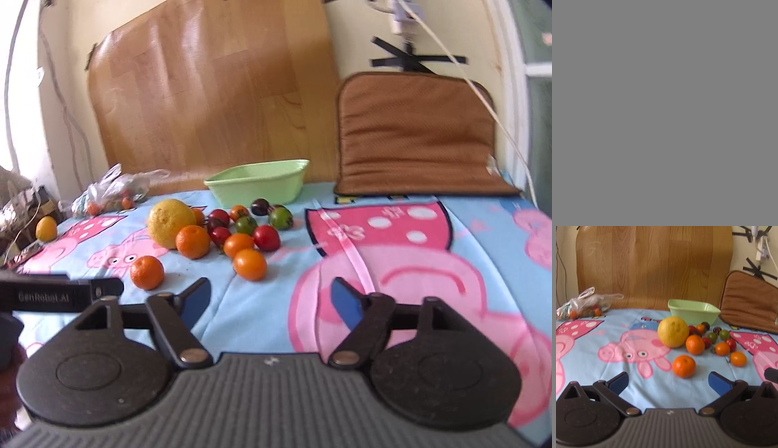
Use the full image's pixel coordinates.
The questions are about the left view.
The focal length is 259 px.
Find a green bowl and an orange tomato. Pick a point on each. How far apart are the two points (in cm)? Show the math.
Green bowl: at (259, 184), depth ≈ 39.9 cm
Orange tomato: at (250, 265), depth ≈ 23.1 cm
Offset across the image ≈ 9.6 cm
Depth offset = 39.9 - 23.1 = 16.8 cm
Straight-line distance = sqrt(offset across the image^2 + depth offset^2) = sqrt(9.6^2 + 16.8^2) = 19.3 cm
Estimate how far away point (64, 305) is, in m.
0.124
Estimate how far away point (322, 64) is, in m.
0.443
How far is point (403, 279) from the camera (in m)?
0.196
